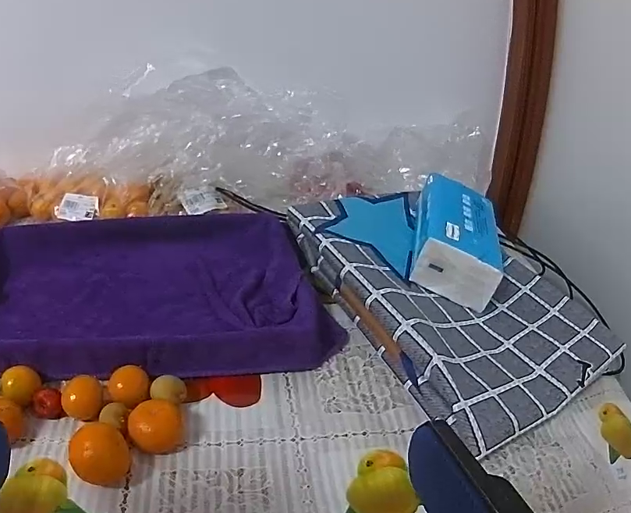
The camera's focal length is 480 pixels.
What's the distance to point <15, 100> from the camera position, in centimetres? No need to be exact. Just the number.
56
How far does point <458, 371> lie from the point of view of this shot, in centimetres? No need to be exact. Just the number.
36
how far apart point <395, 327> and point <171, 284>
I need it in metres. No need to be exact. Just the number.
0.23
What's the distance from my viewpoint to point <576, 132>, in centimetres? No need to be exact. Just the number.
61
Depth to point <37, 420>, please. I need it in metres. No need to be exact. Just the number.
0.31
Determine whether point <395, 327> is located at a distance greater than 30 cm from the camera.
Yep
